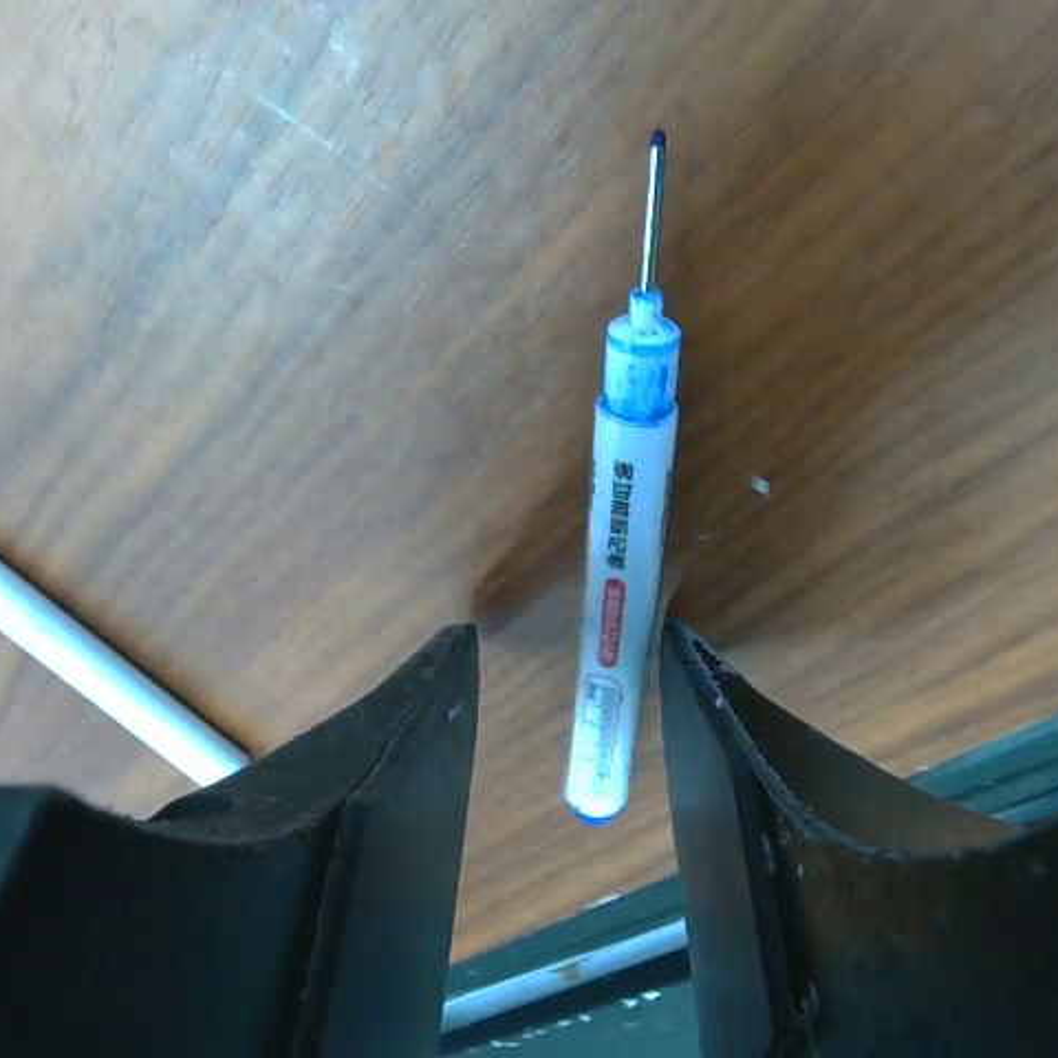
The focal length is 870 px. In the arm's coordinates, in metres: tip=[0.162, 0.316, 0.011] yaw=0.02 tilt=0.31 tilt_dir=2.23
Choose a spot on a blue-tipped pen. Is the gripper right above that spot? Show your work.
Blue-tipped pen: pixel (613, 598)
Spot straight below the gripper: (570, 635)
Error right in the picture ≈ 0.009 m
Error up in the picture ≈ 0.016 m
Picture right, in the arm's axes = (cos(yaw), sin(yaw)) = (cos(0.02), sin(0.02)) = (1.000, 0.020)
Picture up, in the arm's axes = (-sin(yaw), cos(yaw)) = (-0.020, 1.000)
Move = error right * picture right + error up * picture up = 0.009 * (1.000, 0.020) + 0.016 * (-0.020, 1.000) = (0.009, 0.016) m
New position = tip + move = (0.162, 0.316) + (0.009, 0.016) = (0.171, 0.332) m
Distance to move = sqrt(0.009^2 + 0.016^2) = 0.018 m
Lined up (within 0.02 m)? 0.018 < 0.02, so yes
